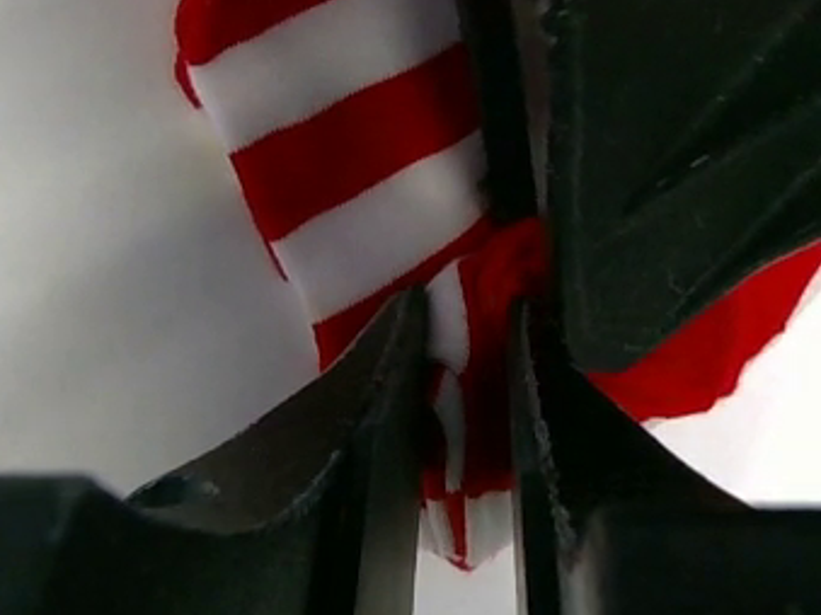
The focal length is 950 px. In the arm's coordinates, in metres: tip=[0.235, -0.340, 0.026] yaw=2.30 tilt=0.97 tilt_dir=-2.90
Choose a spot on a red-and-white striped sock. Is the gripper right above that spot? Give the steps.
Red-and-white striped sock: pixel (320, 42)
Where the gripper would land: (469, 317)
Error right in the picture ~ -0.021 m
Error up in the picture ~ 0.043 m
Picture right, in the arm's axes = (cos(yaw), sin(yaw)) = (cos(2.30), sin(2.30)) = (-0.666, 0.746)
Picture up, in the arm's axes = (-sin(yaw), cos(yaw)) = (-0.746, -0.666)
Move = error right * picture right + error up * picture up = -0.021 * (-0.666, 0.746) + 0.043 * (-0.746, -0.666) = (-0.018, -0.044) m
Target = tip + move = (0.235, -0.340) + (-0.018, -0.044) = (0.217, -0.384) m
Length of the move = sqrt((-0.018)**2 + (-0.044)**2) = 0.048 m
Lined up (within 0.02 m)? 0.048 >= 0.02, so no
